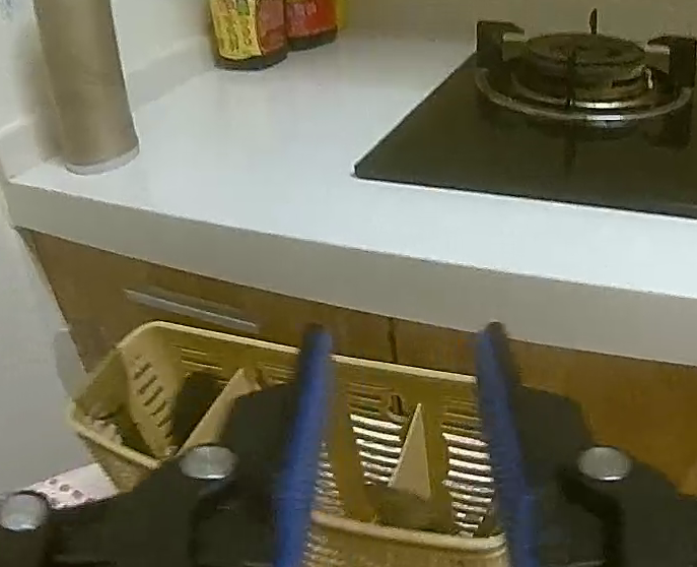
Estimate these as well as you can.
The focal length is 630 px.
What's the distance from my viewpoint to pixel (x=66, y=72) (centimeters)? about 48.0 cm
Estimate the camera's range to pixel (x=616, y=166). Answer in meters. about 0.431 m
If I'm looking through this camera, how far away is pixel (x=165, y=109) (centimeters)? about 66.3 cm
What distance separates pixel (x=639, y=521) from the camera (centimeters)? about 6.8 cm
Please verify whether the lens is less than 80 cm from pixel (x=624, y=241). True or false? true
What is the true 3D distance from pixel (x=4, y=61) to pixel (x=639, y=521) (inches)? about 24.7 in
